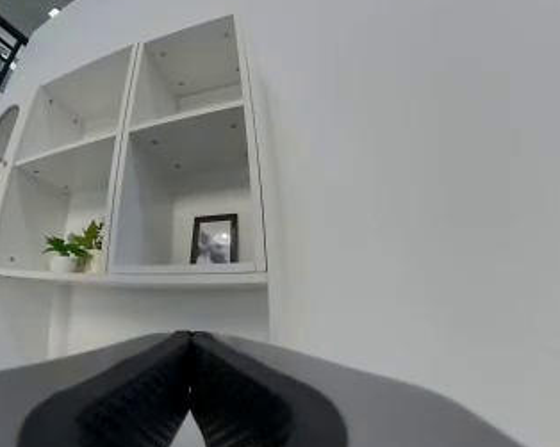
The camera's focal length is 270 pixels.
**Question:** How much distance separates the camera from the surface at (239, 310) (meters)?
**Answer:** The camera is 0.627 meters from the surface at (239, 310).

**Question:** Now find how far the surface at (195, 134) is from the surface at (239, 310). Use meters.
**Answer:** approx 0.419 meters

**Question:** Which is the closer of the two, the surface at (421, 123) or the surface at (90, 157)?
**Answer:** Looks like the surface at (90, 157).

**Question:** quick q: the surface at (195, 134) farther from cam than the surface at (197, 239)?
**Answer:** Nope

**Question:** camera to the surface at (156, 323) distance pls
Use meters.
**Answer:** The camera is 0.638 meters from the surface at (156, 323).

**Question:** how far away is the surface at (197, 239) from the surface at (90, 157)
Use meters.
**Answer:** Around 0.349 meters, point to point.

